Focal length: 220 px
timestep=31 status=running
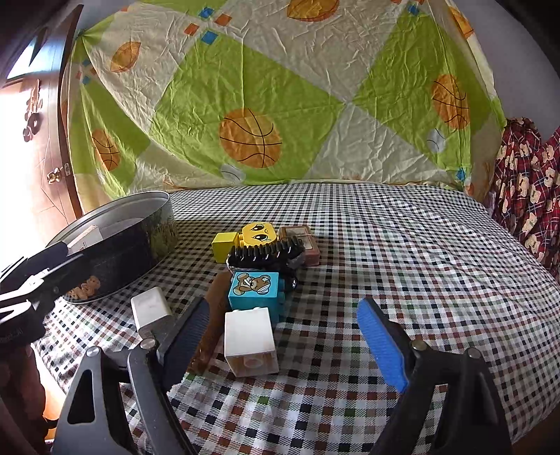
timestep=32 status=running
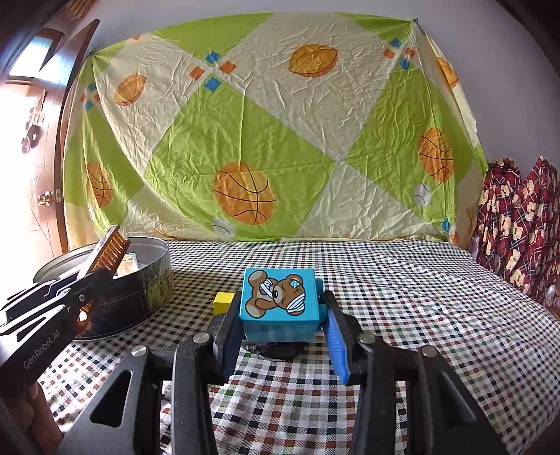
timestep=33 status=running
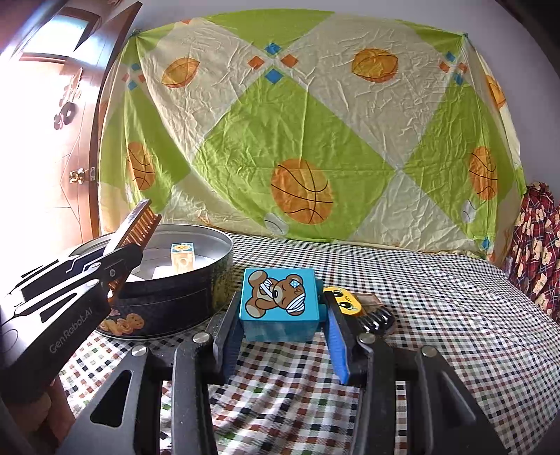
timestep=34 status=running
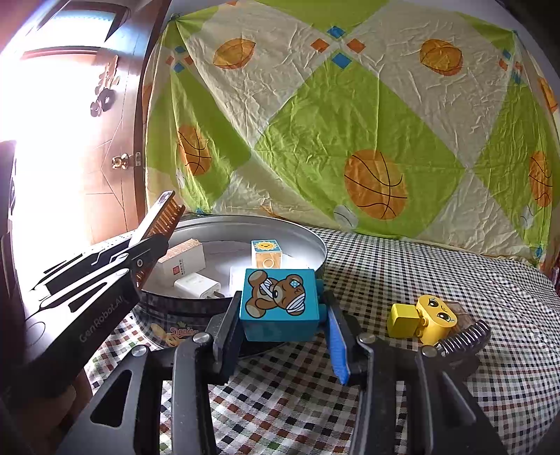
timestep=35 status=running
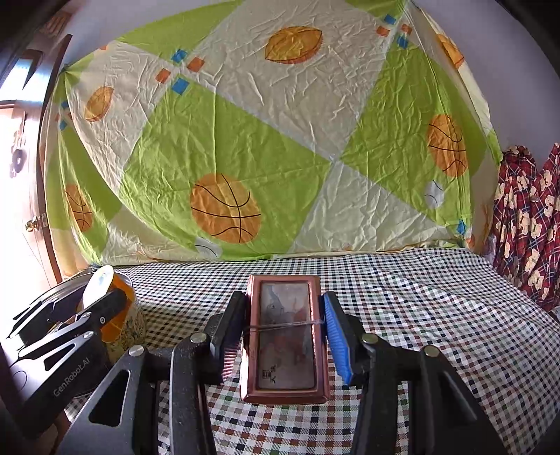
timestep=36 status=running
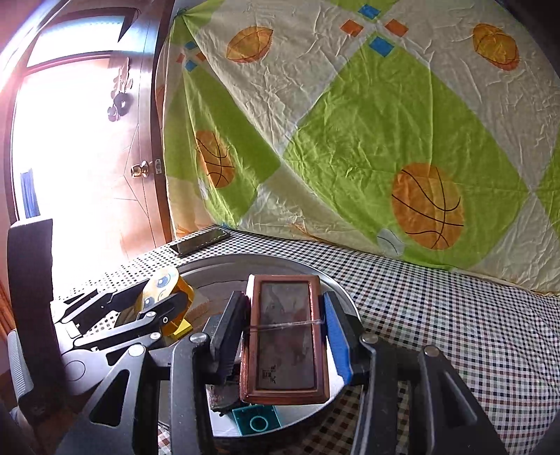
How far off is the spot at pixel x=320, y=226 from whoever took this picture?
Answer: 479 millimetres
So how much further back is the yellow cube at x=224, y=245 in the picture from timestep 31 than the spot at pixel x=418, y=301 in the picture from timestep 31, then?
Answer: 73 millimetres
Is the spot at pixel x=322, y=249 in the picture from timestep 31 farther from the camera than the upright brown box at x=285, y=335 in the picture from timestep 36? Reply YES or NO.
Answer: YES
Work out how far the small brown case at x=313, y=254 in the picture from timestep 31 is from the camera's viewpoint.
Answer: 234 millimetres
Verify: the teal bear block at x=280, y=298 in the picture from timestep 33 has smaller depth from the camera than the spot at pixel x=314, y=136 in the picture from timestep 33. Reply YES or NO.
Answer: YES
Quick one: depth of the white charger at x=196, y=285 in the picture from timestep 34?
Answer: 233 millimetres
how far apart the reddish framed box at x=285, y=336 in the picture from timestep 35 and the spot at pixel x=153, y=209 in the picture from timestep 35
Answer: 485 millimetres
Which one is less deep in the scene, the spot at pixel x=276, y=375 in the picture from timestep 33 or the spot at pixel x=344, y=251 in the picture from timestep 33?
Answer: The spot at pixel x=276, y=375 in the picture from timestep 33
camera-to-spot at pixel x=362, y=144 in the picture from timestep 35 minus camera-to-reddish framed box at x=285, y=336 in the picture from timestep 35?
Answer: 294 millimetres
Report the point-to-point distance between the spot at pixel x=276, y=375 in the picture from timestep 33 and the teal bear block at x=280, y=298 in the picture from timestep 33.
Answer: 107 millimetres
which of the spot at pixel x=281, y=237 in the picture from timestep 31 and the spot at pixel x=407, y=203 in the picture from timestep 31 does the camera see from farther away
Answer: The spot at pixel x=407, y=203 in the picture from timestep 31
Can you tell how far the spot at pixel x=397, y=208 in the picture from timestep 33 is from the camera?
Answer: 482 millimetres
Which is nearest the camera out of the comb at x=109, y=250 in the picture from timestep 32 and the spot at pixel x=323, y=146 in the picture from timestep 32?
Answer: The comb at x=109, y=250 in the picture from timestep 32
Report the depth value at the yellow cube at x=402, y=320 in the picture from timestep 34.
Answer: 183 millimetres
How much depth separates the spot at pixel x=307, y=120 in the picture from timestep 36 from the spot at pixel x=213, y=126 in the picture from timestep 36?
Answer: 116 millimetres
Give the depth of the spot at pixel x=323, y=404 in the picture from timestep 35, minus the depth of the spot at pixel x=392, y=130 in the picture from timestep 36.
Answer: -154 millimetres
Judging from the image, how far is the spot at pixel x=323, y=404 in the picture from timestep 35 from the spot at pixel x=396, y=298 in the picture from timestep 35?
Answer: 209 millimetres
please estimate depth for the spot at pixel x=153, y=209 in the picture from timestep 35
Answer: 448 millimetres
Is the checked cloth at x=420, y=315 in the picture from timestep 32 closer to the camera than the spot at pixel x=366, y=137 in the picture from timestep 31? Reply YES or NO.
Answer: YES
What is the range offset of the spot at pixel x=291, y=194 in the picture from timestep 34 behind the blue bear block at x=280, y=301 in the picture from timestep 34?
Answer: 442 millimetres
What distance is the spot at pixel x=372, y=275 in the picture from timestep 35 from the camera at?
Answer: 371 millimetres
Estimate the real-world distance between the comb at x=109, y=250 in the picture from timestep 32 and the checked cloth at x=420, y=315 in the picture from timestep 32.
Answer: 348 millimetres
